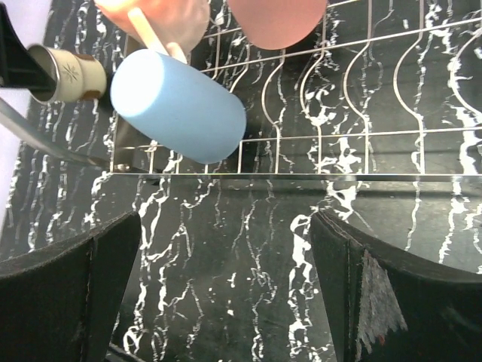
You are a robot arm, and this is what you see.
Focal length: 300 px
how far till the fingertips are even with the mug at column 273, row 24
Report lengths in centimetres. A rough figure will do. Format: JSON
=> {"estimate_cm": 19}
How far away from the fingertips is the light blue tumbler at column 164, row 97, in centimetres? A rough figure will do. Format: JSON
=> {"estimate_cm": 11}
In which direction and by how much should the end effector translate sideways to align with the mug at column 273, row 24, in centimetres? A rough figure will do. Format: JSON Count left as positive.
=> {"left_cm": -4}
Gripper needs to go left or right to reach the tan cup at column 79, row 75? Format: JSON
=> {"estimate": "left"}
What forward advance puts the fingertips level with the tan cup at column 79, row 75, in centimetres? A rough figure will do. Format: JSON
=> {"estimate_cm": 32}
